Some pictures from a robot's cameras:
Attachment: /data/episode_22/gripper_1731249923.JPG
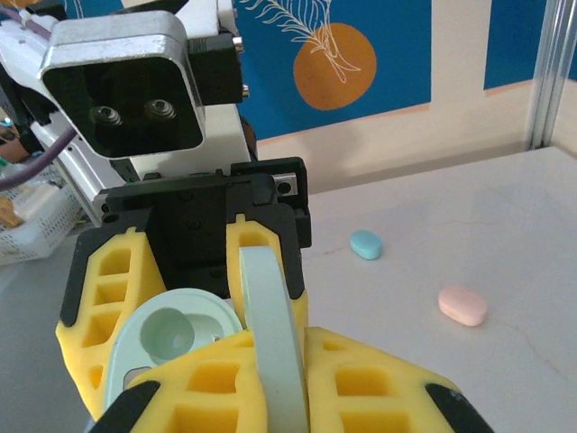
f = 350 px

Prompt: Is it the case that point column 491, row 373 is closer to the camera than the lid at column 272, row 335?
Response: No

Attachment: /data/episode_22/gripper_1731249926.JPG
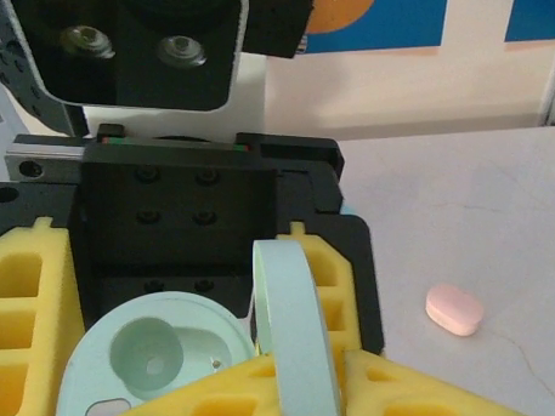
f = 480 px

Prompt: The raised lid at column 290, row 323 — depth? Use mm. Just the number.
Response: 71

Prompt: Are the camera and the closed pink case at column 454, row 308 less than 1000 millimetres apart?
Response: Yes

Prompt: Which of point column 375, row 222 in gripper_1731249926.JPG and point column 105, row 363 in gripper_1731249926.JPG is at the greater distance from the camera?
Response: point column 375, row 222 in gripper_1731249926.JPG

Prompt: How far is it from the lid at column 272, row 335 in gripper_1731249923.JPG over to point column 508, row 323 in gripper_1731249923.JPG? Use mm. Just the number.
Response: 482

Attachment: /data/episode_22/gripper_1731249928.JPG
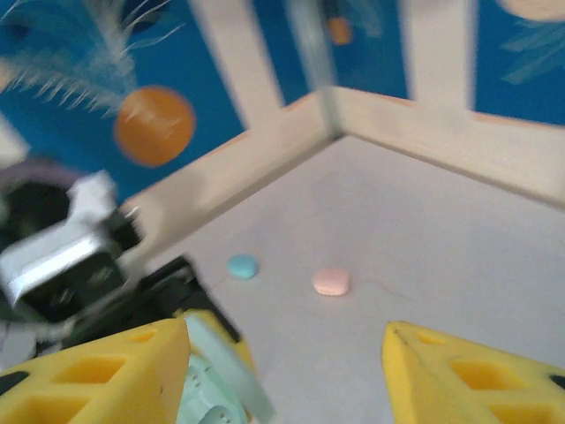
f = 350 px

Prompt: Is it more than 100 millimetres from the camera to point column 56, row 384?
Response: No

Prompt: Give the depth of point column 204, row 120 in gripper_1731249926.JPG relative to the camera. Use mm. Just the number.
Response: 145

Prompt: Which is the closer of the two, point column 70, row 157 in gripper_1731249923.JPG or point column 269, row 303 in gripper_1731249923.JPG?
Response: point column 269, row 303 in gripper_1731249923.JPG

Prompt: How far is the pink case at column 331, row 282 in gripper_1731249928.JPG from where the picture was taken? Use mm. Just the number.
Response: 544

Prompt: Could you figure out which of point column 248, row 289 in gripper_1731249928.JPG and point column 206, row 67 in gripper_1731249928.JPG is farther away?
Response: point column 206, row 67 in gripper_1731249928.JPG

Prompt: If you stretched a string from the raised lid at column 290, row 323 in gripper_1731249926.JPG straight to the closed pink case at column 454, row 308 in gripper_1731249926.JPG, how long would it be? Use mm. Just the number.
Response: 443

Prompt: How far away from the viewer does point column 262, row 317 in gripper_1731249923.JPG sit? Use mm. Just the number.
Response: 69

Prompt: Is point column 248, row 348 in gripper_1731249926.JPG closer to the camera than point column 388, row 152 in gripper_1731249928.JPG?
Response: Yes

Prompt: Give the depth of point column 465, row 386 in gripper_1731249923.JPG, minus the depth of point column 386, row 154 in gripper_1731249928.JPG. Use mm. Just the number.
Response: -412

